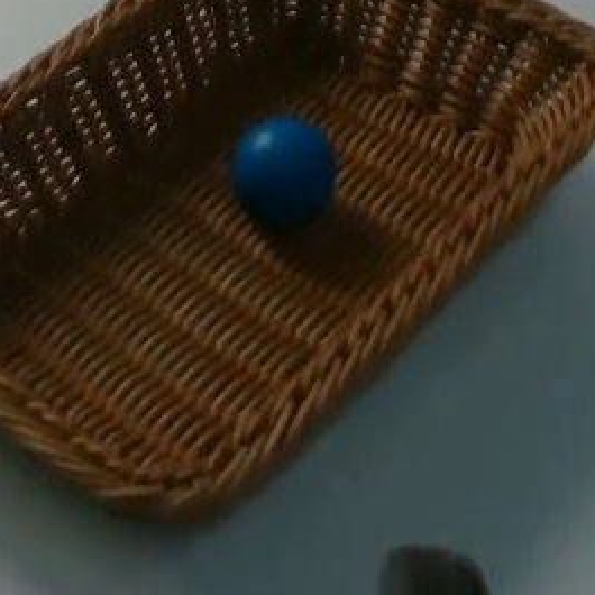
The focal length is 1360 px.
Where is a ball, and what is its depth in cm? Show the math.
Position in the image: (284, 162)
Endpoints: (284, 117), (284, 230)
Size in pixels = 230 − 117 = 113 px
Actual size ≈ 4.5 cm
Distance = focal length × actual size / size in pixels = 1360 × 4.5 / 113 = 54.2 cm
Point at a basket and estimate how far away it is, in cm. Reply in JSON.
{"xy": [55, 248], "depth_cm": 56.8}
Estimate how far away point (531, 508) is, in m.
0.49
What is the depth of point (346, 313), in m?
0.54
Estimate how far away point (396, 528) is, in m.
0.49
